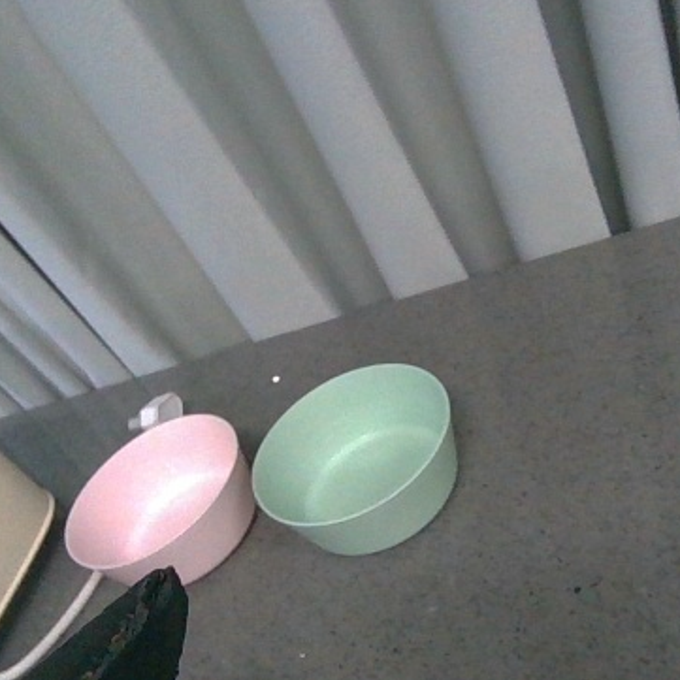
what's the side-to-side gap from the fingers to the green bowl at x=356, y=464 3.9 cm to the left
Approach-axis distance from fingertips to the green bowl at x=356, y=464, please. About 30.2 cm
Find the depth of the pink bowl at x=168, y=501. About 49.5 cm
How far left or right of the fingertips is the pink bowl at x=168, y=501? 16.6 cm to the left
